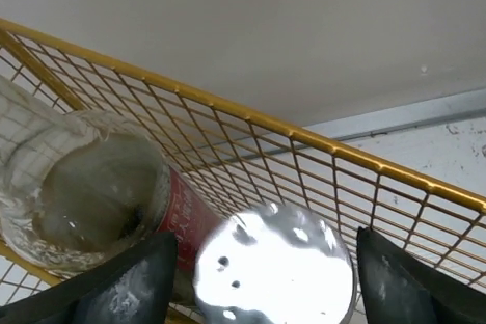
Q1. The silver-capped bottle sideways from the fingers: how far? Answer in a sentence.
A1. The sideways correction needed to align the end effector with the silver-capped bottle is 0.4 centimetres right.

